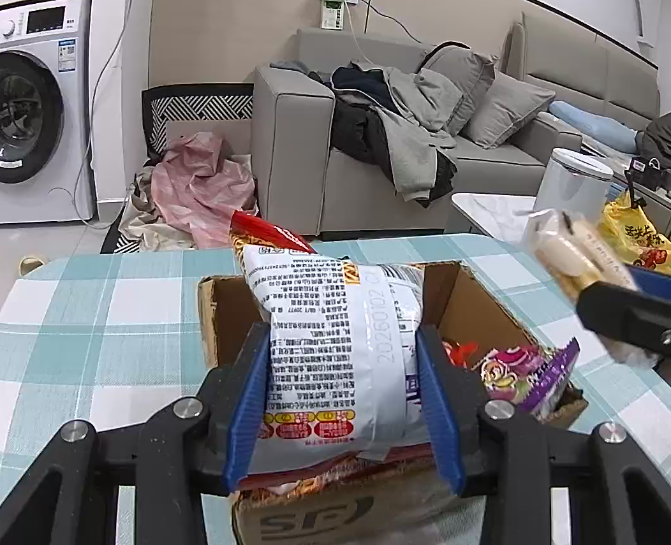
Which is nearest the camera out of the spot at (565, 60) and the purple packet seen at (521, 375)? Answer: Weighing the spot at (565, 60) against the purple packet seen at (521, 375) for camera distance, the nearer is the purple packet seen at (521, 375).
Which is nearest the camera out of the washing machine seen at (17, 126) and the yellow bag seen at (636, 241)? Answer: Weighing the washing machine seen at (17, 126) against the yellow bag seen at (636, 241) for camera distance, the nearer is the yellow bag.
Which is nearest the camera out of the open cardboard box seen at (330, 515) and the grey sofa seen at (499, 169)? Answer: Weighing the open cardboard box seen at (330, 515) against the grey sofa seen at (499, 169) for camera distance, the nearer is the open cardboard box.
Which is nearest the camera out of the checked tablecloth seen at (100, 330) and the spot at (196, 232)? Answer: Weighing the checked tablecloth seen at (100, 330) against the spot at (196, 232) for camera distance, the nearer is the checked tablecloth seen at (100, 330).
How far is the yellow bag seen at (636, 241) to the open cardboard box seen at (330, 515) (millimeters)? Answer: As the crow flies, the yellow bag seen at (636, 241) to the open cardboard box seen at (330, 515) is 1148 millimeters.
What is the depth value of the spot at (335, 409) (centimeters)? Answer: From the lens, the spot at (335, 409) is about 10.8 centimeters away.
